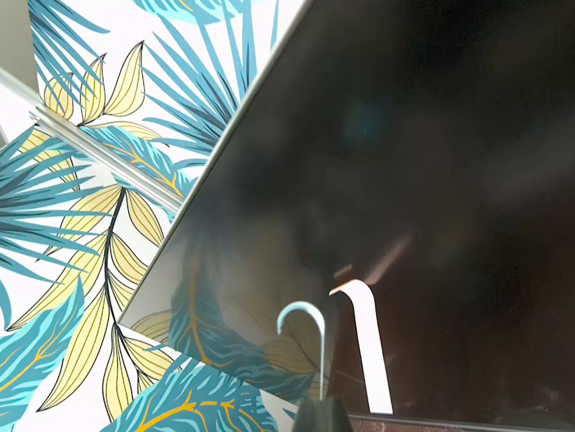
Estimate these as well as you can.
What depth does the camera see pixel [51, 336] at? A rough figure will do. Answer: 0.72m
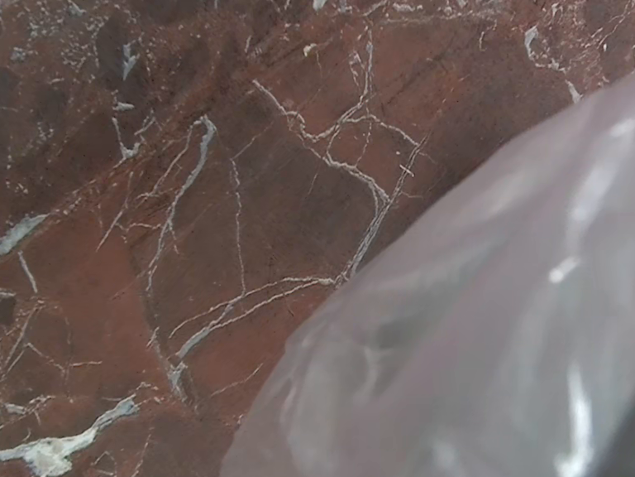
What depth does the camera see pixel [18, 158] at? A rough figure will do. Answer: 0.31m
